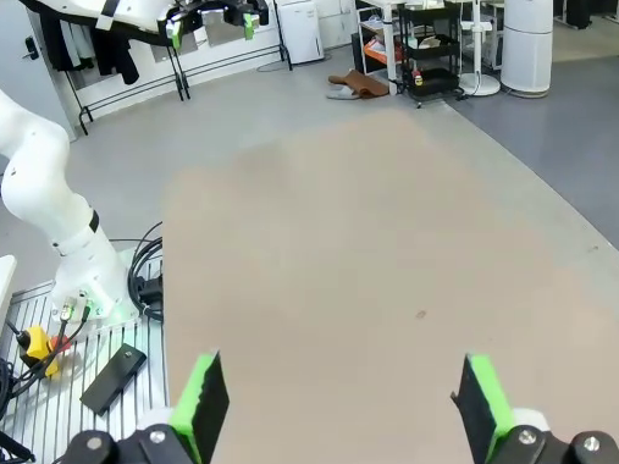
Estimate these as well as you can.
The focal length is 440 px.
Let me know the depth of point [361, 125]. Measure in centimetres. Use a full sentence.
From the lens, point [361, 125] is about 100 centimetres away.
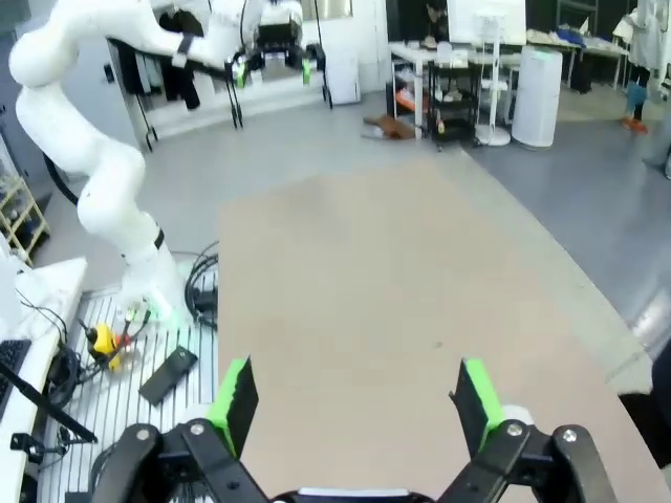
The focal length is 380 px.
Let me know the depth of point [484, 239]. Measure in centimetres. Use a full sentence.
From the lens, point [484, 239] is about 75 centimetres away.
